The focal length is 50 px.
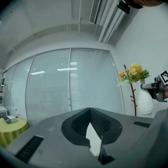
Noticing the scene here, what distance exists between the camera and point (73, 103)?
0.748 metres

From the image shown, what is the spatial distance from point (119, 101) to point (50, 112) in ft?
4.119

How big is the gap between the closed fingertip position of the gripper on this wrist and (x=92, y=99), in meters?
0.716

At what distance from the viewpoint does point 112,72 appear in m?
0.939

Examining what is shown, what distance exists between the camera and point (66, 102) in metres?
0.738

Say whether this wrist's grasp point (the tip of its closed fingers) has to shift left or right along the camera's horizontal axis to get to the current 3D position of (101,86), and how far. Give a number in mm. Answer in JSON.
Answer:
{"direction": "right", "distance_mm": 289}

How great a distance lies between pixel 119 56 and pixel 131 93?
0.967 metres

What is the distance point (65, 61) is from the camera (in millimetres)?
906

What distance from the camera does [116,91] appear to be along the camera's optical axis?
847 millimetres

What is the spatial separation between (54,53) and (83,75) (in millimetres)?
858

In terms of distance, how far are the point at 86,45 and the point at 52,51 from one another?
825 millimetres

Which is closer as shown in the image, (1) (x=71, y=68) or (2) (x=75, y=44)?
(1) (x=71, y=68)

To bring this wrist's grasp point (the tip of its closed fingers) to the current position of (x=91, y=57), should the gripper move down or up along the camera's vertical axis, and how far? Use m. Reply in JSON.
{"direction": "up", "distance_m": 0.636}

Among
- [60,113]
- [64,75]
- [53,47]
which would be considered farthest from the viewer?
[53,47]

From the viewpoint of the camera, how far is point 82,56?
38.35 inches

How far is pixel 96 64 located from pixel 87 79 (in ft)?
1.261

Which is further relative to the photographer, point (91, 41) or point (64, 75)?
point (91, 41)

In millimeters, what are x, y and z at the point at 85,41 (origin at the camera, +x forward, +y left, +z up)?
(1113, -11, 1180)

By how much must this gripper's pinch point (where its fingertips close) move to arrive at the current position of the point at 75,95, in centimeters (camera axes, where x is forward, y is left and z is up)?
(67.4, 14.7, -12.9)

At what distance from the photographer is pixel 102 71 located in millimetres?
925

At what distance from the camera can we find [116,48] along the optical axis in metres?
1.093

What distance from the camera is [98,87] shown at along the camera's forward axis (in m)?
0.837

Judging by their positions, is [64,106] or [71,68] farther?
[71,68]

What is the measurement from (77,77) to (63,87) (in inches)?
11.78

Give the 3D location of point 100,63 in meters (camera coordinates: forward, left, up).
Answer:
(0.966, -0.353, 0.430)

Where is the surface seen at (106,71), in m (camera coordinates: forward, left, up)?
(0.932, -0.464, 0.261)

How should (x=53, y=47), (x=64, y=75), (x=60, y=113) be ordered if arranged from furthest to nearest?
(x=53, y=47) → (x=64, y=75) → (x=60, y=113)
